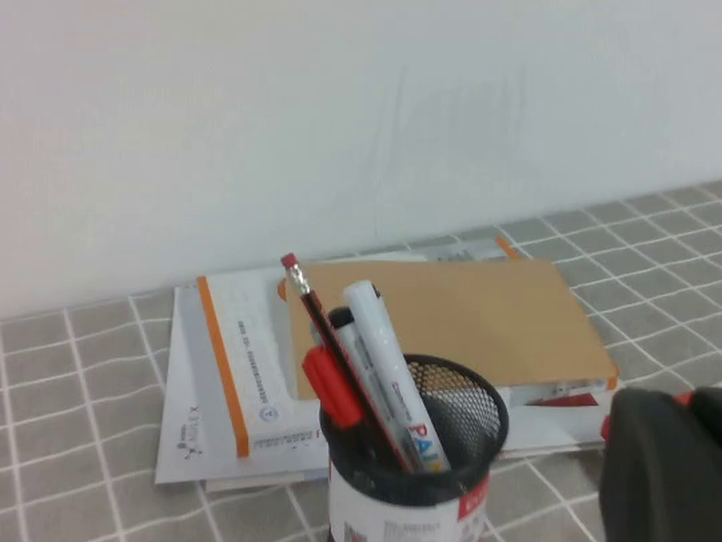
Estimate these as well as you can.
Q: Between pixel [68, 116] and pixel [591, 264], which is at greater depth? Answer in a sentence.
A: For pixel [68, 116] versus pixel [591, 264], the deeper object is pixel [591, 264].
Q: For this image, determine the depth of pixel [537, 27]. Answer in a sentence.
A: The distance between the lens and pixel [537, 27] is 66.1 centimeters.
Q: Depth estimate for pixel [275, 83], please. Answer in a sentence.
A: Measured from the camera, pixel [275, 83] is 60.6 centimeters away.
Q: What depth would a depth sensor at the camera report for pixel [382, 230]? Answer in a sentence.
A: From the lens, pixel [382, 230] is about 71.6 centimeters away.
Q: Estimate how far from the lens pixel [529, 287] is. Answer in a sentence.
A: Seen from the camera, pixel [529, 287] lies at a depth of 63.9 centimeters.
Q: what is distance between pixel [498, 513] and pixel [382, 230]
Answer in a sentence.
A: Pixel [498, 513] and pixel [382, 230] are 31.1 centimeters apart.
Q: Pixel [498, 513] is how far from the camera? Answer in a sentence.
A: The range from the camera to pixel [498, 513] is 46.7 centimeters.
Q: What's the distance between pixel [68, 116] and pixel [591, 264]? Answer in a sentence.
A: The estimated distance from pixel [591, 264] to pixel [68, 116] is 43.7 centimeters.
